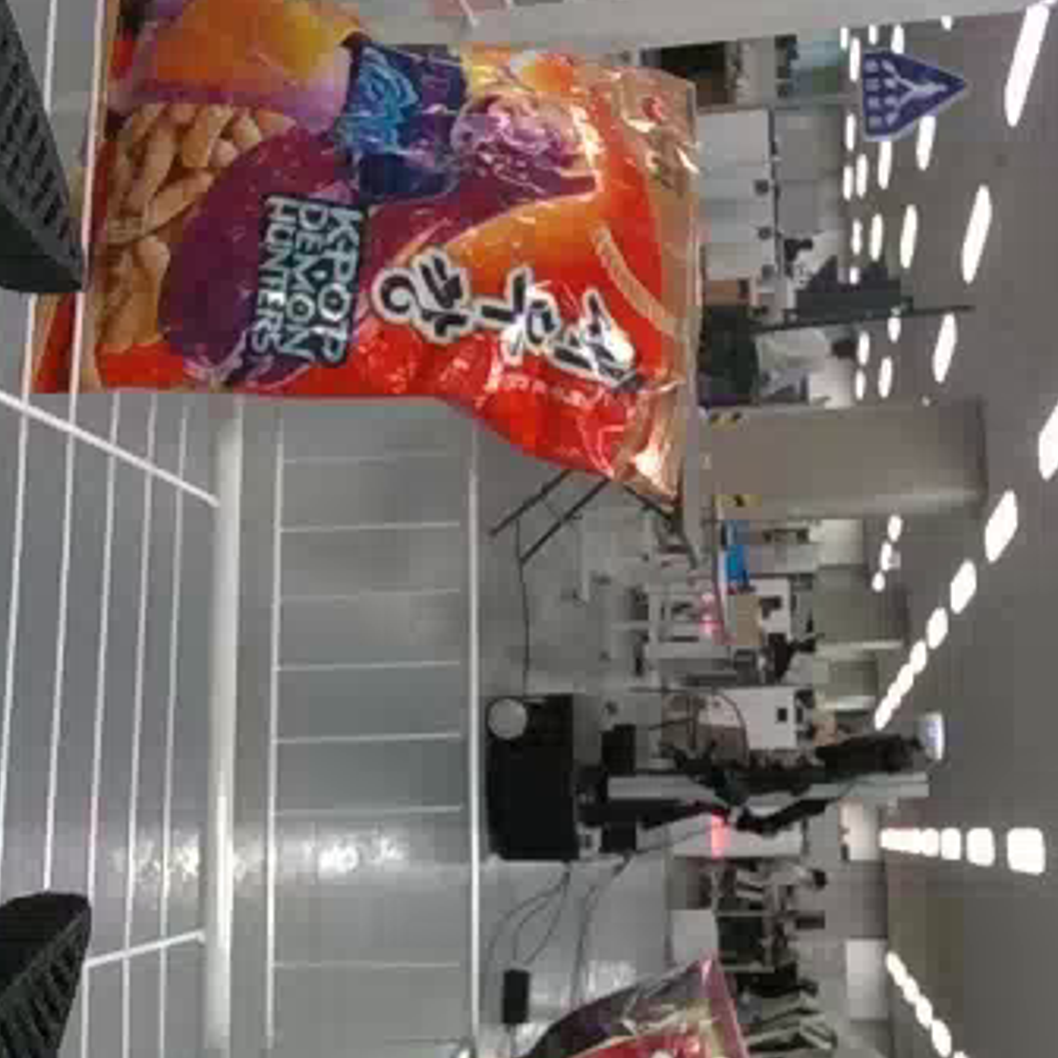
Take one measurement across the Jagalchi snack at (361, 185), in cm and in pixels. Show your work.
Physical size ~ 20.4 cm
Endpoints: (99, 140), (698, 243)
Apparent size = sqrt((698 - 99)**2 + (243 - 140)**2) = 608 px
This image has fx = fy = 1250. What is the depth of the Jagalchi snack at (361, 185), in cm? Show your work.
Distance from the camera = focal length * physical size / apparent size = 1250 * 20.4 / 608 = 41.9 cm
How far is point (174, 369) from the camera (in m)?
0.38
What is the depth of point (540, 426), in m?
0.42
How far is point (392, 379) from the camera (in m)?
0.39
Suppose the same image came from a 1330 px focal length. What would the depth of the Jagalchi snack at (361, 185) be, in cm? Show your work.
Distance from the camera = focal length * physical size / apparent size = 1330 * 20.4 / 608 = 44.6 cm
